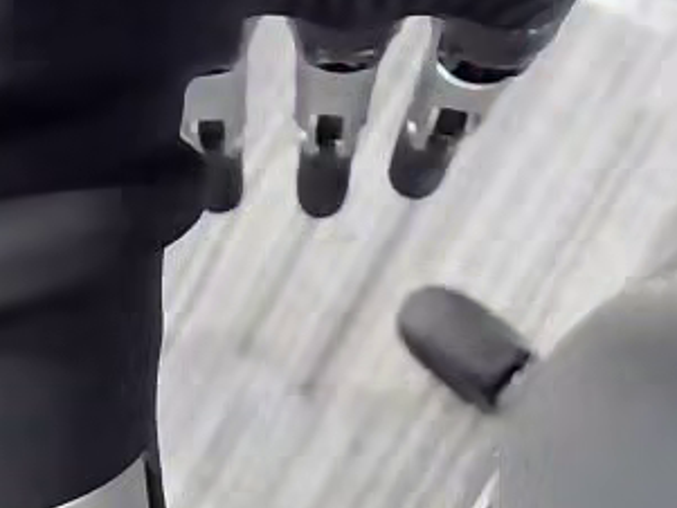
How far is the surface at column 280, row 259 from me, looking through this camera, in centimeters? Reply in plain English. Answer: Looking through the camera, the surface at column 280, row 259 is about 60.1 cm away.
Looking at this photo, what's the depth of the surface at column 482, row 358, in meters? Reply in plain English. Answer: The surface at column 482, row 358 lies at roughly 0.529 m from the camera.
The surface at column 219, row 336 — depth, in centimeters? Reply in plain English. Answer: From the lens, the surface at column 219, row 336 is about 59.5 cm away.
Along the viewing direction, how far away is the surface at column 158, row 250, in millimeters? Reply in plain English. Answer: In camera coordinates, the surface at column 158, row 250 has a depth of 62 mm.
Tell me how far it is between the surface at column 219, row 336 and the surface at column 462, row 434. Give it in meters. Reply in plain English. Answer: A string stretched from the surface at column 219, row 336 to the surface at column 462, row 434 would measure 0.224 m.
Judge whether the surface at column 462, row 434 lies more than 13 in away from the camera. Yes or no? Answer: yes
